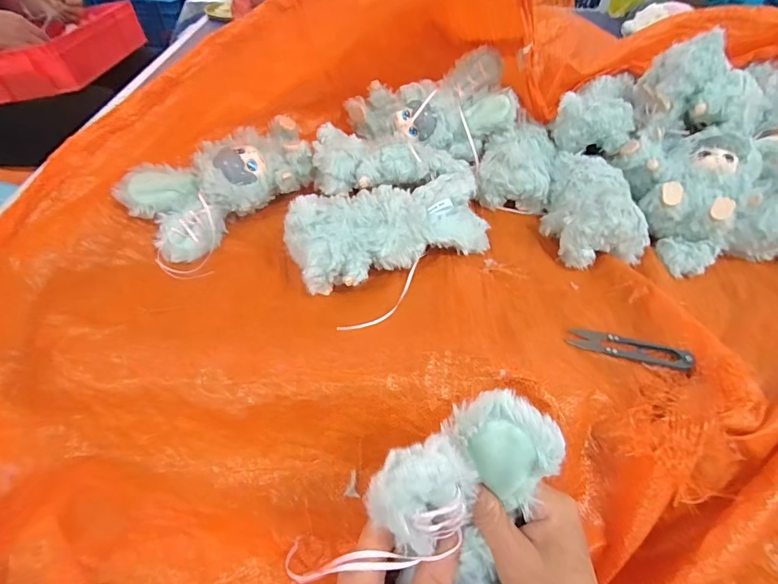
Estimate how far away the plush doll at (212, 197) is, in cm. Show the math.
Edges: (155, 246), (310, 143)
True size ~ 22.0 cm
Size in pixels = sqrt((310 - 155)**2 + (246 - 143)**2) = 186 px
Focal length ~ 430 px
Depth = focal length * true size / size in pixels = 430 * 22.0 / 186 = 50.9 cm
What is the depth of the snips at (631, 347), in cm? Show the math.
Edges: (567, 336), (694, 363)
True size ~ 12.2 cm
Size in pixels = sqrt((694 - 567)**2 + (363 - 336)**2) = 130 px
Depth = focal length * true size / size in pixels = 430 * 12.2 / 130 = 40.4 cm
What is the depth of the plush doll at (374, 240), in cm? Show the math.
Edges: (284, 243), (474, 191)
True size ~ 21.1 cm
Size in pixels = sqrt((474 - 284)**2 + (243 - 191)**2) = 197 px
Depth = focal length * true size / size in pixels = 430 * 21.1 / 197 = 46.1 cm
